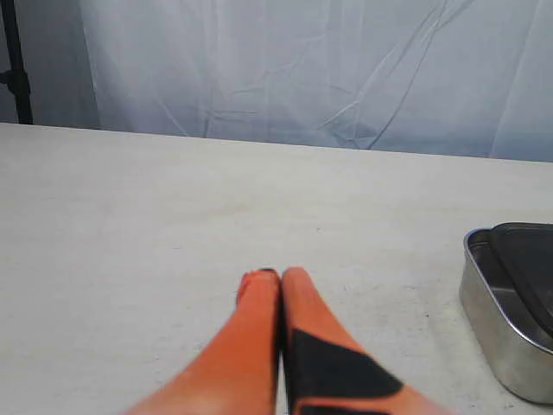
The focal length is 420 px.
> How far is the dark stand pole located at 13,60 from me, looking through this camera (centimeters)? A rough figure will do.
In this image, the depth of the dark stand pole located at 13,60 is roughly 67 cm.
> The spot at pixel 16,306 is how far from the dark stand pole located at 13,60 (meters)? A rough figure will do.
The estimated distance from the spot at pixel 16,306 to the dark stand pole located at 13,60 is 0.47 m.
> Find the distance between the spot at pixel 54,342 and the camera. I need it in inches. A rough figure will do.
The estimated depth of the spot at pixel 54,342 from the camera is 13 in.
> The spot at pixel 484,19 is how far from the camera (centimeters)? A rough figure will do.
From the viewpoint of this photo, the spot at pixel 484,19 is 64 cm away.
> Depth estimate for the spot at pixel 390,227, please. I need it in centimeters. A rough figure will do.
Measured from the camera, the spot at pixel 390,227 is 49 cm away.
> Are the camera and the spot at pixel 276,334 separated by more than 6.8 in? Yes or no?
no
